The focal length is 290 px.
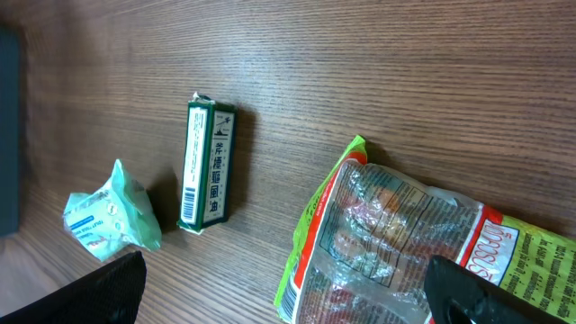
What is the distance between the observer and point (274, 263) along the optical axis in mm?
217

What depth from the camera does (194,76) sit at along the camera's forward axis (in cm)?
24.9

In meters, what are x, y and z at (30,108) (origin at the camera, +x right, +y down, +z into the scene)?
(-0.366, -0.076, 0.415)

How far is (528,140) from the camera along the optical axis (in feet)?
0.46

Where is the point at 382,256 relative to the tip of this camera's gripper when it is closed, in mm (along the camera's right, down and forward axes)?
(46, 10, 40)

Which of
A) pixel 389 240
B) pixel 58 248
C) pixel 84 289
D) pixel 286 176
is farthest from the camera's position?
pixel 58 248

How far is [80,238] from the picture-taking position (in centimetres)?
28.6

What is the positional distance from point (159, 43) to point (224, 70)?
86 mm

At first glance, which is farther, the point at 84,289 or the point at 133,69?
the point at 133,69

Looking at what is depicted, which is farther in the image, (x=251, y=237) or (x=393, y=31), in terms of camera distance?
(x=251, y=237)

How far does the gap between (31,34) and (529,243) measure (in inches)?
22.54

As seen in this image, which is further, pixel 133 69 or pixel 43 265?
pixel 43 265

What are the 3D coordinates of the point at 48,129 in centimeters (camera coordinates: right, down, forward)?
(-32.0, -4.3, 39.0)

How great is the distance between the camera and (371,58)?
0.18 m

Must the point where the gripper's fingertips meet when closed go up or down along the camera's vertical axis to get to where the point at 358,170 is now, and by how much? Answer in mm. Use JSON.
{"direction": "up", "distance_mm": 30}

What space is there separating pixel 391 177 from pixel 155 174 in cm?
22.4

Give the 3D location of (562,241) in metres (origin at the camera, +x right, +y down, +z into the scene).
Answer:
(0.106, 0.031, 0.110)

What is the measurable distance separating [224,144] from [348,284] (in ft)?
0.43

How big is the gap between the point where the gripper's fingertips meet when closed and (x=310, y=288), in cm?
8.9

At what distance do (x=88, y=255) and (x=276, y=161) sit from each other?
0.30 m

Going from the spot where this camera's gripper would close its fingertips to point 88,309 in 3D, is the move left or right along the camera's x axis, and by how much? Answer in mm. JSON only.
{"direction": "left", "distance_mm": 46}

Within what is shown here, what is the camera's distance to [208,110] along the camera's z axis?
0.20 m

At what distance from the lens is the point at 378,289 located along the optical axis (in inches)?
5.43

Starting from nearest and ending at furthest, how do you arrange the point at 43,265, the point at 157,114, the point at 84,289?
the point at 84,289
the point at 157,114
the point at 43,265

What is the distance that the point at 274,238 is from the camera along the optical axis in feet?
0.71

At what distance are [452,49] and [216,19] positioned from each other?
17.5 centimetres

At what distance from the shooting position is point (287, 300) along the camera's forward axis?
191mm
